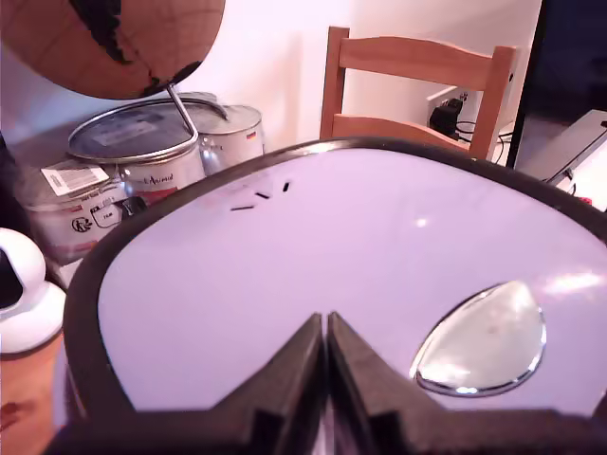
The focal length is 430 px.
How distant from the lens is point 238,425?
5.6 centimetres

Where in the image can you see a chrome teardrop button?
[481, 340]

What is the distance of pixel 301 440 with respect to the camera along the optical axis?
90 millimetres

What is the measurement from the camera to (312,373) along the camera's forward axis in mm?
103

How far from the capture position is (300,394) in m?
0.087

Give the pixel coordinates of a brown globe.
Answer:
(114, 43)

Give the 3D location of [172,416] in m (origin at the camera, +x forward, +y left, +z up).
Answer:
(0.058, 0.018, -0.026)

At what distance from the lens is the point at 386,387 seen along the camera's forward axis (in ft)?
0.284

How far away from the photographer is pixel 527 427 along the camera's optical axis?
0.176ft

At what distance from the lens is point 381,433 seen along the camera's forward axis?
65mm

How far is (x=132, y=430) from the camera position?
0.056m

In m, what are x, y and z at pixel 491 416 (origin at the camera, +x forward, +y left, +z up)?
(0.056, -0.024, -0.025)
